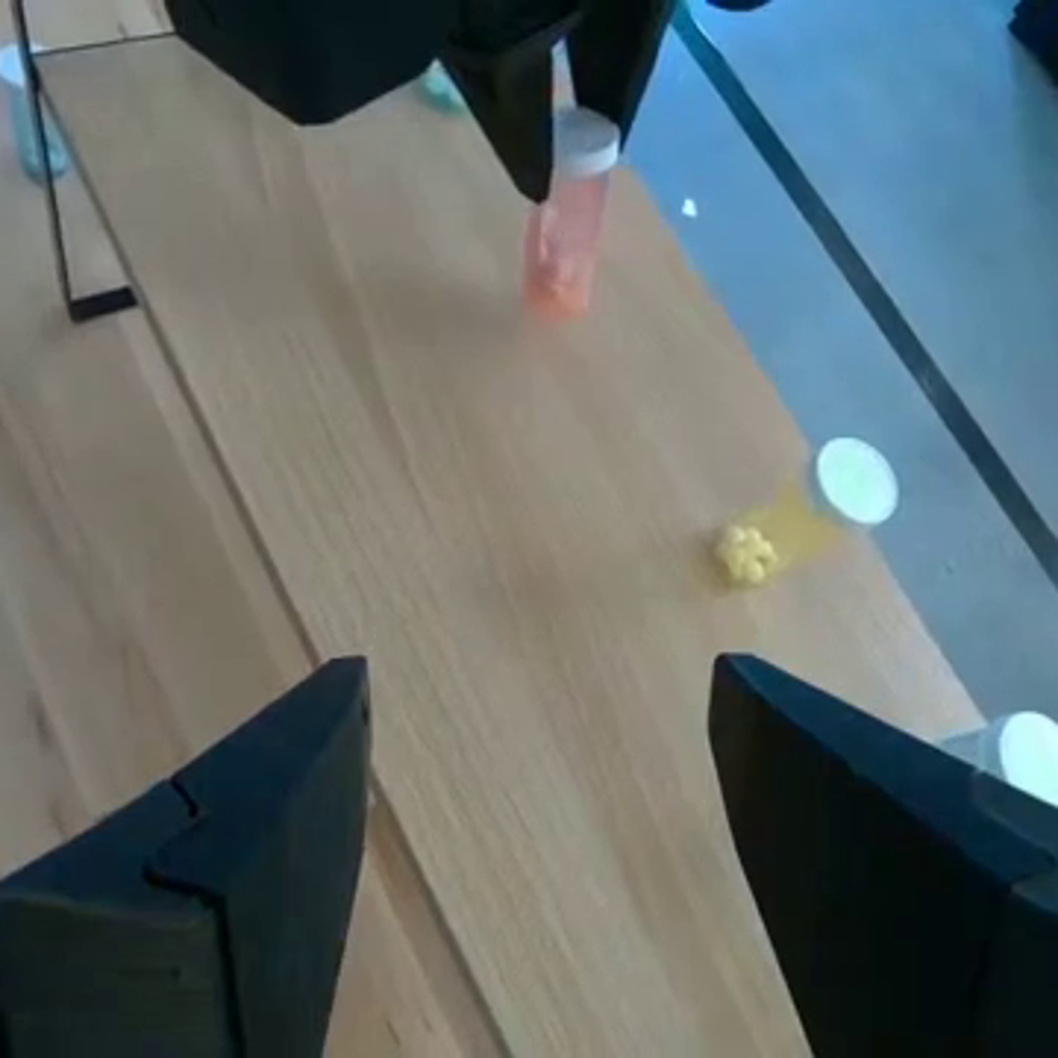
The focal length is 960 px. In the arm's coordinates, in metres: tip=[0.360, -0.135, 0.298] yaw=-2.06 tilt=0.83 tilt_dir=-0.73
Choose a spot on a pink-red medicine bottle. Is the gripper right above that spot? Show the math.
Pink-red medicine bottle: at (562, 239)
Where the gripper would land: (295, 893)
Offset right in the picture ≈ 0.053 m
Offset up in the picture ≈ 0.185 m
Picture right, in the arm's axes = (cos(yaw), sin(yaw)) = (cos(-2.06), sin(-2.06)) = (-0.470, -0.883)
Picture up, in the arm's axes = (-sin(yaw), cos(yaw)) = (0.883, -0.470)
Move = offset right × picture right + offset up × picture up = 0.053 × (-0.470, -0.883) + 0.185 × (0.883, -0.470) = (0.138, -0.134) m
Target = tip + move = (0.360, -0.135) + (0.138, -0.134) = (0.498, -0.269) m
Distance to move = √(0.138² + (-0.134)²) = 0.192 m
Lined up (within 0.02 m)? 0.192 ≥ 0.02, so no
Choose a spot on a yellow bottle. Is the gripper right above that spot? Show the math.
Yellow bottle: at (797, 506)
Where the gripper would land: (295, 893)
Offset right in the picture ≈ 0.123 m
Offset up in the picture ≈ 0.097 m
Picture right, in the arm's axes = (cos(yaw), sin(yaw)) = (cos(-2.06), sin(-2.06)) = (-0.470, -0.883)
Picture up, in the arm's axes = (-sin(yaw), cos(yaw)) = (0.883, -0.470)
Move = offset right × picture right + offset up × picture up = 0.123 × (-0.470, -0.883) + 0.097 × (0.883, -0.470) = (0.028, -0.154) m
Target = tip + move = (0.360, -0.135) + (0.028, -0.154) = (0.388, -0.289) m
Distance to move = √(0.028² + (-0.154)²) = 0.157 m
Lined up (within 0.02 m)? 0.157 ≥ 0.02, so no
